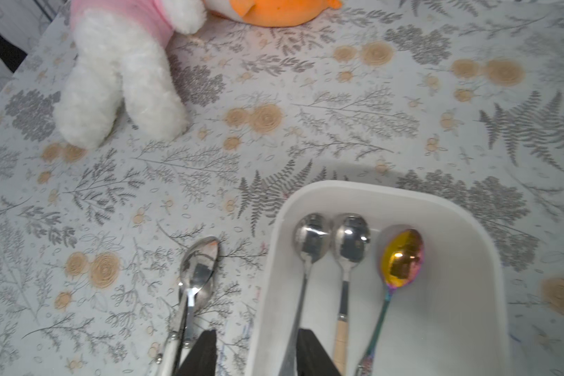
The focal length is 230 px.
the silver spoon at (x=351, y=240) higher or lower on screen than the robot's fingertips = higher
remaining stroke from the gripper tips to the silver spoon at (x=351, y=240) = 12.5 centimeters
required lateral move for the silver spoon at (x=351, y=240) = right
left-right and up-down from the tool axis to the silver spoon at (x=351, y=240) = 8.8 centimeters to the right and 3.6 centimeters down
